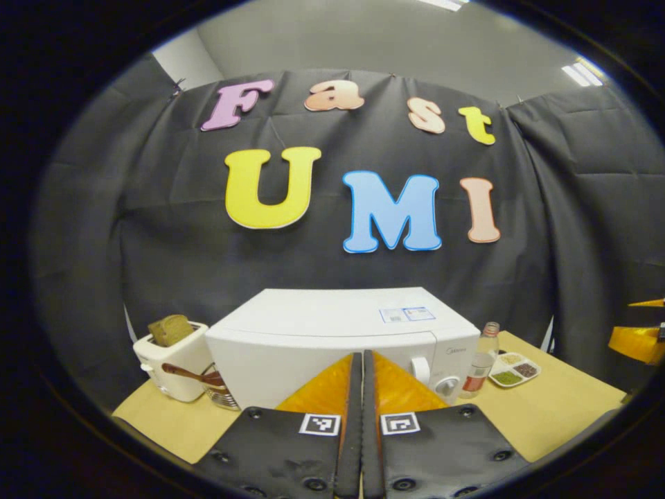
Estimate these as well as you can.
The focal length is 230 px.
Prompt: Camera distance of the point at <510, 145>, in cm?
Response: 76.4 centimetres

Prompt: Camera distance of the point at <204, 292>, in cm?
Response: 69.9 centimetres

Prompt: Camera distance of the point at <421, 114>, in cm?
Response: 76.6 centimetres

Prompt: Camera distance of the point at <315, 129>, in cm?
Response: 76.1 centimetres

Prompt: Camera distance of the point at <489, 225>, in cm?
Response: 73.5 centimetres

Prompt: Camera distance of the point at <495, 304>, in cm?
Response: 70.7 centimetres

